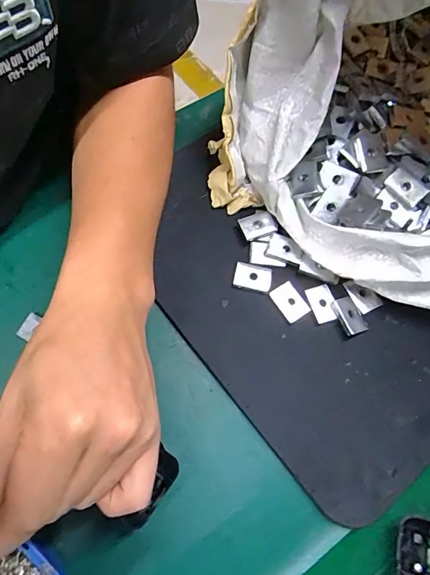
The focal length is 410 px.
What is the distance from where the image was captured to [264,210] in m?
0.34

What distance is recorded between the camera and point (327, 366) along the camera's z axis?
306 mm

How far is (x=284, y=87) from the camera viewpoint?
0.996 ft

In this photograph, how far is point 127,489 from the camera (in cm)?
20.4

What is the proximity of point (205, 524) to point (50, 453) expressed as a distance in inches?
6.14

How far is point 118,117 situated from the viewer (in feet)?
0.90

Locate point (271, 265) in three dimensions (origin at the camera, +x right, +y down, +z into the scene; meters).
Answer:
(0.044, -0.018, 0.324)

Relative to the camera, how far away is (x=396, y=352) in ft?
1.04

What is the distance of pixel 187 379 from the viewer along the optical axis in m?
0.30

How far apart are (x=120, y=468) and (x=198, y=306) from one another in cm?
14.4

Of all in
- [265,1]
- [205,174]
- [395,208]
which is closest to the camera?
[265,1]

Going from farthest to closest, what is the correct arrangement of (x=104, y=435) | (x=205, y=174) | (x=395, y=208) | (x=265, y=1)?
(x=205, y=174)
(x=395, y=208)
(x=265, y=1)
(x=104, y=435)

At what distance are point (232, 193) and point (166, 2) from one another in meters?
0.14

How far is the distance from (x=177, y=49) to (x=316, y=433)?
0.936 ft

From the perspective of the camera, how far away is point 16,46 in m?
0.20

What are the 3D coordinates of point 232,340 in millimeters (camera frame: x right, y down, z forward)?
(12, 39, 308)

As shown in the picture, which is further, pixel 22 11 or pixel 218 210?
pixel 218 210

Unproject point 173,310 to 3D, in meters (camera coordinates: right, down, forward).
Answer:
(-0.033, 0.017, 0.313)

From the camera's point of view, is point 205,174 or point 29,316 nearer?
point 29,316

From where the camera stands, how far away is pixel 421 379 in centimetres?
31.4

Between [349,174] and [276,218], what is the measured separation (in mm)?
61

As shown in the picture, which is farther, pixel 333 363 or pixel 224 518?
pixel 333 363

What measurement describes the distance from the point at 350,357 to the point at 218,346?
97mm
